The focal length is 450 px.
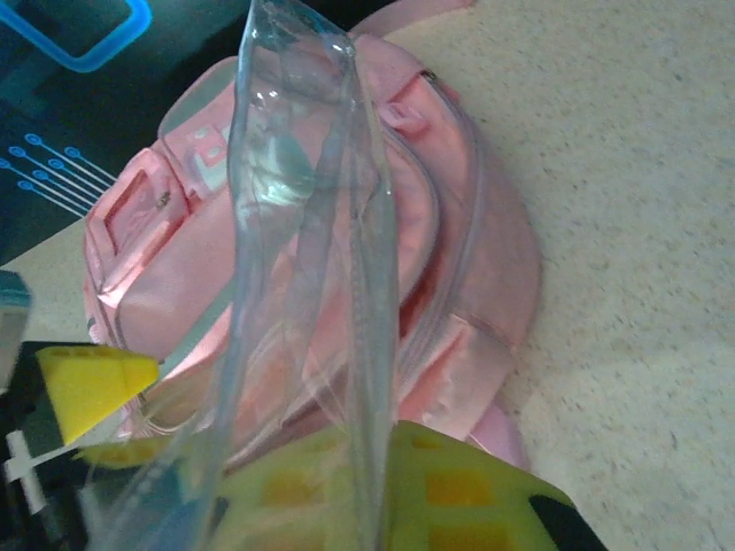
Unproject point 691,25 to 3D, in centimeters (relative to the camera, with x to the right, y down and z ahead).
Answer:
(22.9, -18.1, 31.6)

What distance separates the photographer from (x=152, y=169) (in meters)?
0.431

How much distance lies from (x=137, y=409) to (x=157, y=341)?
4.6 cm

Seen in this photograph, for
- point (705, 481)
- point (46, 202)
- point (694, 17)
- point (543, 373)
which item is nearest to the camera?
point (705, 481)

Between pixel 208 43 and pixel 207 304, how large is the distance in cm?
33.8

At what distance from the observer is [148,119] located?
22.13 inches

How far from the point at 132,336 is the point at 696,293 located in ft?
1.206

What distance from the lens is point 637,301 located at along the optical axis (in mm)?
265

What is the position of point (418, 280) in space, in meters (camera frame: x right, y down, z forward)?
(0.028, 0.000, 0.259)

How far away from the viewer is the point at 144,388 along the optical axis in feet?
0.965

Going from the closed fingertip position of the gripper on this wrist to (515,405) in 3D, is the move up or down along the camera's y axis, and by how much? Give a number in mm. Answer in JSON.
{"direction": "down", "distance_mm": 43}

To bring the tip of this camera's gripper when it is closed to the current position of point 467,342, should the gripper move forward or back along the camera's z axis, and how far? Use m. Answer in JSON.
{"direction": "forward", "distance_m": 0.147}

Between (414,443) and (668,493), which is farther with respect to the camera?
(668,493)

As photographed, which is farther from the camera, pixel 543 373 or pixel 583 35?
pixel 583 35

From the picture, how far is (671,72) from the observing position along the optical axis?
310 millimetres

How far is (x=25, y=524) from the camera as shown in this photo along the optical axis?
0.166 metres

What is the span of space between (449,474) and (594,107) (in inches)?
13.42

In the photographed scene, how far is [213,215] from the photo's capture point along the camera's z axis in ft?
1.090

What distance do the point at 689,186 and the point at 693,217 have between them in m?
0.022

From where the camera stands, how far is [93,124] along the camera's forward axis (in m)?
0.560

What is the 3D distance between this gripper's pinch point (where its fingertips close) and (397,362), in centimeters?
14.4

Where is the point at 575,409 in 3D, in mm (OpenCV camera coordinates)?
(120, 75, 259)

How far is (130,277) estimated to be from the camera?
36.1 centimetres

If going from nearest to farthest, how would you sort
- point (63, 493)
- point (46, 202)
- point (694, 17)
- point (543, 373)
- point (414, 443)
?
1. point (414, 443)
2. point (63, 493)
3. point (543, 373)
4. point (694, 17)
5. point (46, 202)

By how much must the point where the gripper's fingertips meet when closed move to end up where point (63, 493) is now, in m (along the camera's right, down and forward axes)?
(-0.111, 0.042, 0.066)

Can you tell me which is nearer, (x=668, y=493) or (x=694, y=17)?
(x=668, y=493)

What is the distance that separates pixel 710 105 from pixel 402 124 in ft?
0.665
